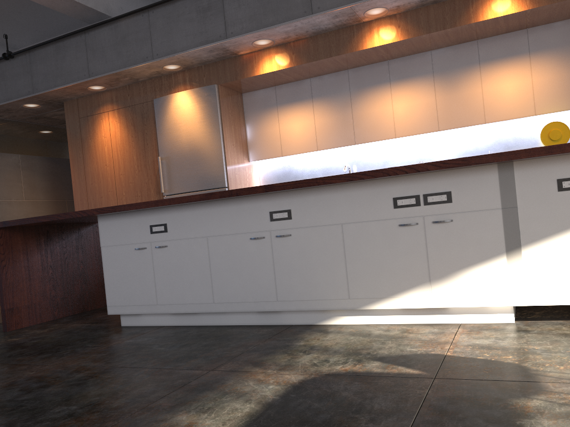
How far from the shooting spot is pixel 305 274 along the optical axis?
3256 millimetres

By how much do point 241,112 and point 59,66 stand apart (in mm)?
2385

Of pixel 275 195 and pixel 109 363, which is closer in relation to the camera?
pixel 109 363

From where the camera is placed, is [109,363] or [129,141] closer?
[109,363]

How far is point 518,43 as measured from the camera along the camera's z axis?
5.09 m

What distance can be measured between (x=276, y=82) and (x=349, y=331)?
3936mm

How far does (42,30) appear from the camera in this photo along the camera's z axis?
7457 mm

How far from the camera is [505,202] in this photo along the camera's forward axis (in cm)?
275

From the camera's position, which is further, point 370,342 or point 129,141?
point 129,141

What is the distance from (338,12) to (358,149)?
5.62ft

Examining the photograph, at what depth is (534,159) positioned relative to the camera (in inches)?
106

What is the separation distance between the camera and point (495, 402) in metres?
1.72

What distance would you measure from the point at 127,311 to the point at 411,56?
3.99 metres

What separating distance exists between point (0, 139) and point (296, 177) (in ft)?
15.2

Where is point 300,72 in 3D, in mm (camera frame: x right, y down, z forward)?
(-61, -1779, 5751)

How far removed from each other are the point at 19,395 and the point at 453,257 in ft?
7.83

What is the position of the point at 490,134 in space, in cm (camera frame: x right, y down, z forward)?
(204, -100, 546)

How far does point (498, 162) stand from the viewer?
106 inches

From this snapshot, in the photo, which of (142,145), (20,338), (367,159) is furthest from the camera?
(142,145)

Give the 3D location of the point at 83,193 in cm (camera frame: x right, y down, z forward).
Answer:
(-310, -43, 688)

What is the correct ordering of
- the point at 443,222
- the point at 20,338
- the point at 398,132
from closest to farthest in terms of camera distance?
the point at 443,222 → the point at 20,338 → the point at 398,132

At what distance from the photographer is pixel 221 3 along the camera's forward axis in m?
5.29

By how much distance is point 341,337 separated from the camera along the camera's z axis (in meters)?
2.89
